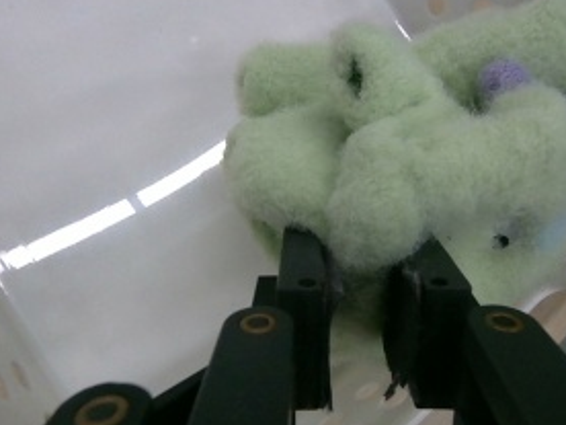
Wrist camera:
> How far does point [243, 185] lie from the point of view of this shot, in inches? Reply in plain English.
Point [243, 185] is at a depth of 3.6 in.
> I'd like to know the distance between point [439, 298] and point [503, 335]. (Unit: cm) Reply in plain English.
The Euclidean distance from point [439, 298] to point [503, 335] measures 1.2 cm.
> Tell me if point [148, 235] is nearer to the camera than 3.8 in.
No.
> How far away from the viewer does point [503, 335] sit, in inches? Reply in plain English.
Point [503, 335] is at a depth of 2.4 in.
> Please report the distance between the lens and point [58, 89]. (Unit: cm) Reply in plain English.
Seen from the camera, point [58, 89] lies at a depth of 15.7 cm.
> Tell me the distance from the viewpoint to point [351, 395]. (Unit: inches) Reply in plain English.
Point [351, 395] has a depth from the camera of 6.2 in.
